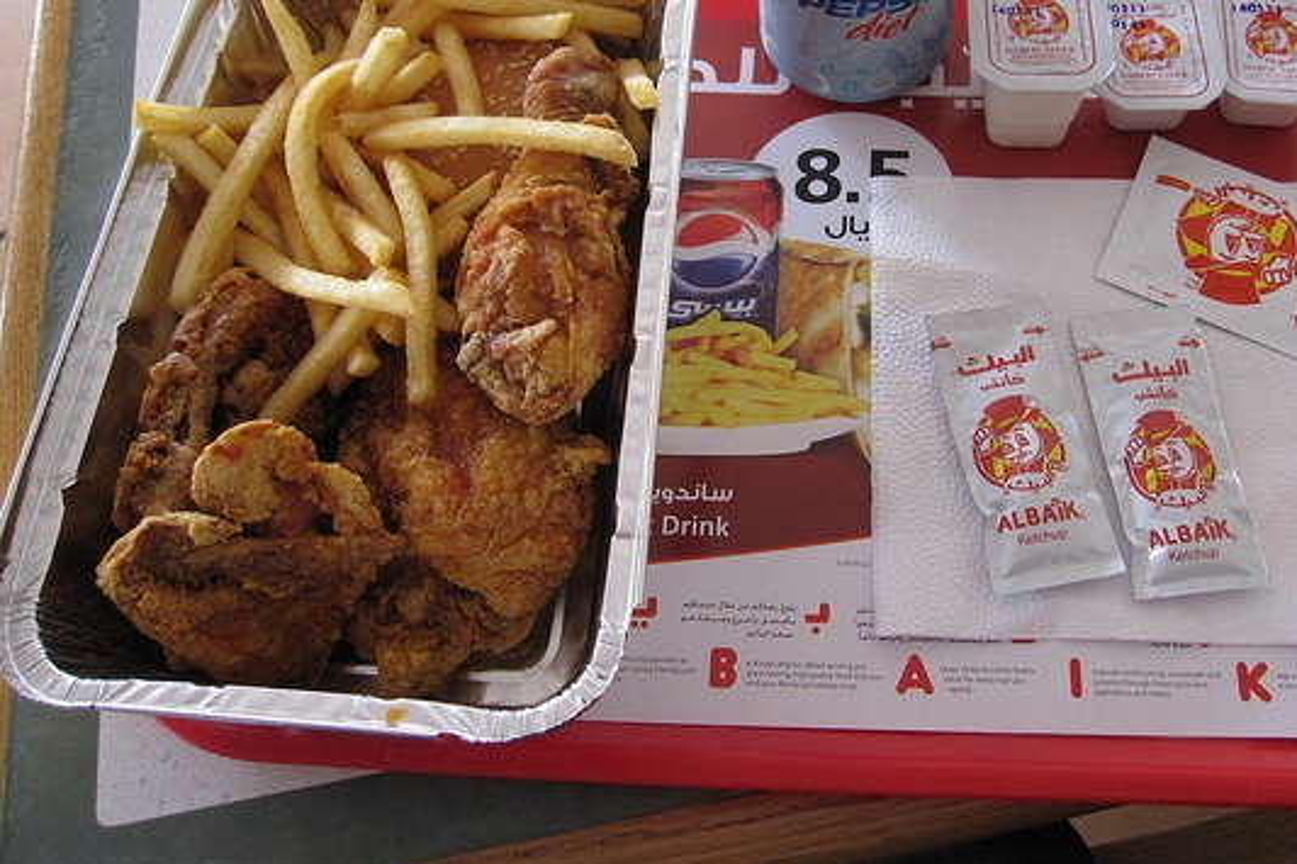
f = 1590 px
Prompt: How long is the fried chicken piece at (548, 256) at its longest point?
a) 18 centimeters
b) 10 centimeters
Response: b)

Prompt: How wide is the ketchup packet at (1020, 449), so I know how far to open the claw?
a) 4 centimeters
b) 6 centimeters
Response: a)

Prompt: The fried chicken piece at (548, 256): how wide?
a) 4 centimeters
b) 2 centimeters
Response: a)

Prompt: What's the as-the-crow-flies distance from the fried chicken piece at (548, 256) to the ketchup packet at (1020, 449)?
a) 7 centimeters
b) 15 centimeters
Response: b)

